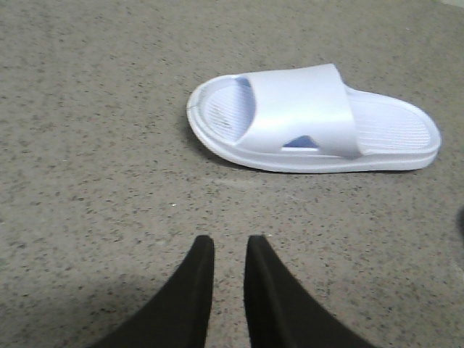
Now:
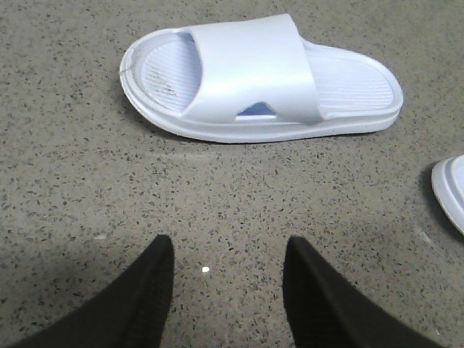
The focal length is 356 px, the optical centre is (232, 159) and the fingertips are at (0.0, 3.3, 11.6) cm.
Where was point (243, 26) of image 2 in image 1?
[292, 73]
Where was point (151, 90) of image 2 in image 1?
[211, 123]
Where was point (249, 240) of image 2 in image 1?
[288, 258]
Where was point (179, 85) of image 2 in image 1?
[234, 120]
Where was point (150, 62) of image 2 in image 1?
[212, 101]
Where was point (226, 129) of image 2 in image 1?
[272, 158]
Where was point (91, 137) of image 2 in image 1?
[159, 160]
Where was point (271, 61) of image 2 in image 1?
[315, 101]
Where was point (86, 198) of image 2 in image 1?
[152, 209]
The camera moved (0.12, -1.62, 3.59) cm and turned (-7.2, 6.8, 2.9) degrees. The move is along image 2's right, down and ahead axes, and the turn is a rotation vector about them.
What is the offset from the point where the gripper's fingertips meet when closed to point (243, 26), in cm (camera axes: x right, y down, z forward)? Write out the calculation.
In image 1: (292, 73)
Lens distortion: small
Without the rotation = (292, 73) rotated by (7.2, -6.8, -2.9) degrees = (245, 23)
Disparity in y = 23 − 26 = -3 px, too small to triangulate
Depth by eye ≈ 26.5 cm
Right of the camera = (x − centre x) × depth / focal length = (243 − 232) × 26.5 / 356 = 0.8 cm
Down from the camera = (y − centre y) × depth / focal length = (26 − 159) × 26.5 / 356 = -9.9 cm
From the fingertips = (right, down, depth) − fingertips = (0.8, -9.9, 26.5) − (0.0, 3.3, 11.6) = (0.8, -13.2, 14.9) cm
Between the fingers? no
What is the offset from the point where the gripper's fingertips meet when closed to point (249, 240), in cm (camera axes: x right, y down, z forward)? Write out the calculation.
In image 1: (288, 258)
Lens distortion: small
Without the rotation = (288, 258) rotated by (7.2, -6.8, -2.9) degrees = (248, 209)
Disparity in y = 209 − 240 = -31 px
Pixels from centre = 209 − 159 = 50 px
Depth = (focal length × move down − pixels from centre × move ahead) / disparity = (356 × (-1.62) − 50 × 3.59) / (-31) = (-576.72 − 179.5) / (-31) = -756.22 / (-31) = 24.4 cm
Right of the camera = (x − centre x) × depth / focal length = (249 − 232) × 24.4 / 356 = 1.2 cm
Down from the camera = (y − centre y) × depth / focal length = (240 − 159) × 24.4 / 356 = 5.6 cm
From the fingertips = (right, down, depth) − fingertips = (1.2, 5.6, 24.4) − (0.0, 3.3, 11.6) = (1.2, 2.3, 12.8) cm
Between the fingers? no
